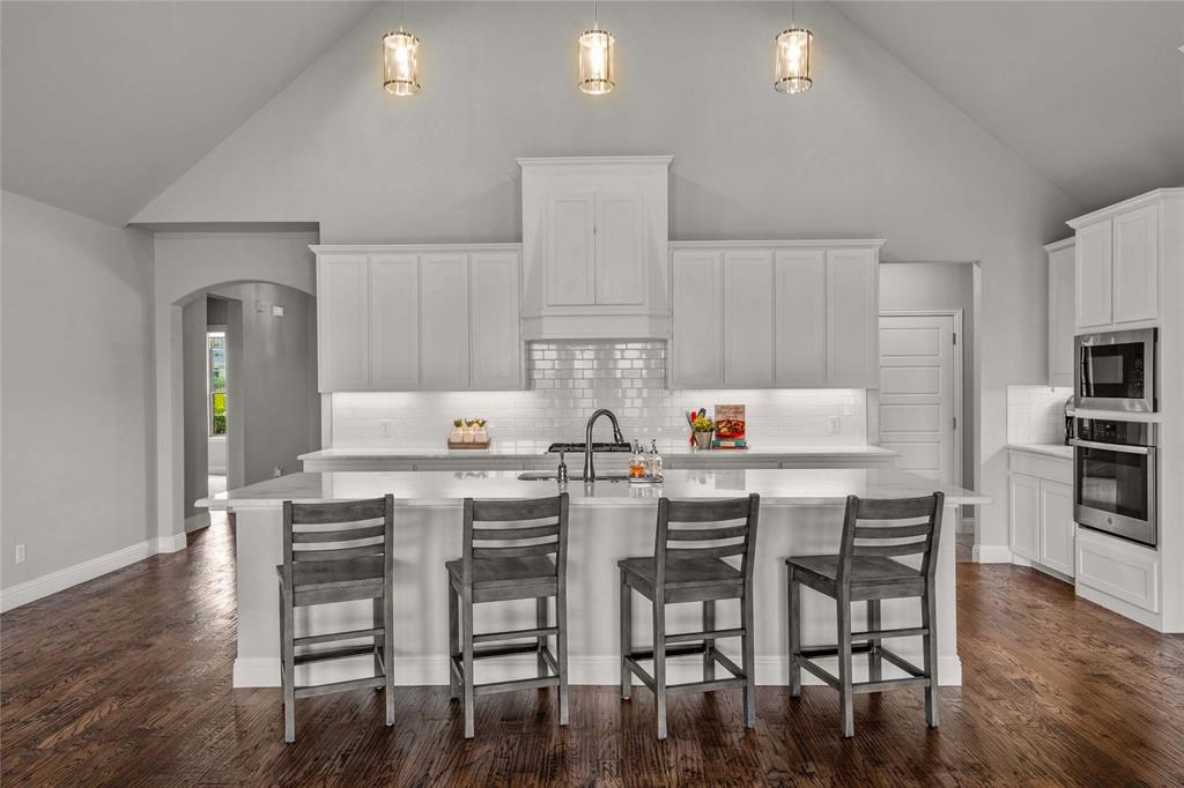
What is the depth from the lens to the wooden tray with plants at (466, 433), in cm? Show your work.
Opposite edges: (448, 438), (490, 438)
True size parallel to the image plane ≈ 34.6 cm
Size in the image = 490 − 448 = 42 px
Focal length ≈ 810 px
Depth = focal length × true size ÷ size in the image = 810 × 34.6 ÷ 42 = 667.3 cm
